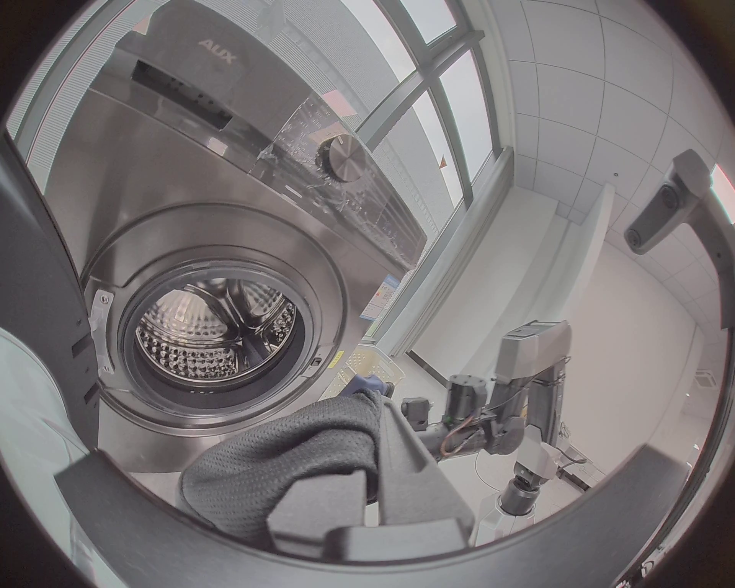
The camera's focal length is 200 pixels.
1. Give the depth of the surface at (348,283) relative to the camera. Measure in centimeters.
34.6 centimeters
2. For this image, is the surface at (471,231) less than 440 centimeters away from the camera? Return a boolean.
True
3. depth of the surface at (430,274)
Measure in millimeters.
1960 millimeters
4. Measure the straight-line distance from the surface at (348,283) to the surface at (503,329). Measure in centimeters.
236.8 centimeters
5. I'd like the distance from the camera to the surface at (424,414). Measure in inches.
9.6 inches
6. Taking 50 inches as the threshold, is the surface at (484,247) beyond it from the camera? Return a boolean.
True
